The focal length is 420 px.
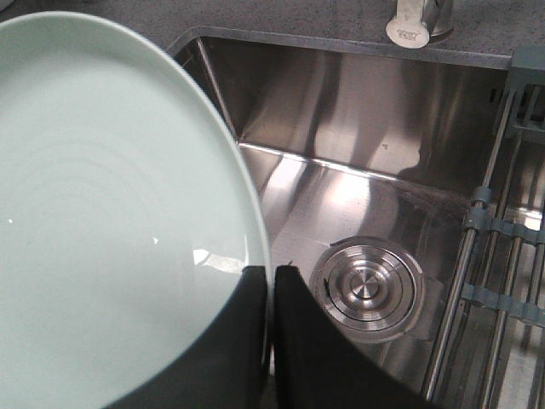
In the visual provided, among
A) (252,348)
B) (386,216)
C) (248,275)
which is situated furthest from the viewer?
(386,216)

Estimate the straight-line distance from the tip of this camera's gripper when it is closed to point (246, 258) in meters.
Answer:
0.037

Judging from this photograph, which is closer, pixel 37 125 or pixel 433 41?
pixel 37 125

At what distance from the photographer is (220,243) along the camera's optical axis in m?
0.160

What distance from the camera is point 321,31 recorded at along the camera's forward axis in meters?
0.518

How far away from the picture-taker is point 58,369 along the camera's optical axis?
17.0 centimetres

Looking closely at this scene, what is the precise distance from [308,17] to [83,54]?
0.426 meters

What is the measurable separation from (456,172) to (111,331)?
1.580ft

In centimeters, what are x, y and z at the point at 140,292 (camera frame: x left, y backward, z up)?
(5.2, -16.6, -4.1)

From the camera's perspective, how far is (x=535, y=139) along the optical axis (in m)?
0.423

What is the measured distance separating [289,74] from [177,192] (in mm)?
424

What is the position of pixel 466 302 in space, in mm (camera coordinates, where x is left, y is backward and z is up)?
(-143, -313, -84)

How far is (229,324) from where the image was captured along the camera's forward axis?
84mm

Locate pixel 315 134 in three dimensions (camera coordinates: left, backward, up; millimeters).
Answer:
(-64, -619, 81)

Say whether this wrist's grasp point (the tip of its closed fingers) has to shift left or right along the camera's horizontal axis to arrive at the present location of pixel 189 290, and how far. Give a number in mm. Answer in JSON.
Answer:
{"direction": "left", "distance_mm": 32}

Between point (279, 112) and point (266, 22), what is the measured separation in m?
0.124

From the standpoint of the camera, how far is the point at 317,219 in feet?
1.937

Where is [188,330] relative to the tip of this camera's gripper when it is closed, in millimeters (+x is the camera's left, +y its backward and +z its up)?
(32, -39, -23)

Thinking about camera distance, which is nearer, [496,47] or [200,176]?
[200,176]

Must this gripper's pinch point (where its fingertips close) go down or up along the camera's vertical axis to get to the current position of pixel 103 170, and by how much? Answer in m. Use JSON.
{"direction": "up", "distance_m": 0.038}

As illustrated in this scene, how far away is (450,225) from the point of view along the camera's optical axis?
1.762 ft

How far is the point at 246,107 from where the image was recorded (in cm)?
64.3

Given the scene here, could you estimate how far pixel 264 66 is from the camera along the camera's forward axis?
1.878 ft

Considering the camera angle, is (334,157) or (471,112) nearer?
(471,112)

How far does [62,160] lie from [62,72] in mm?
38

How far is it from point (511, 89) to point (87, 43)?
389mm

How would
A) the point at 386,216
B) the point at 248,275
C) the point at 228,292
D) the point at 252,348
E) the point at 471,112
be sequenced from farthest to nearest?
the point at 386,216, the point at 471,112, the point at 228,292, the point at 248,275, the point at 252,348
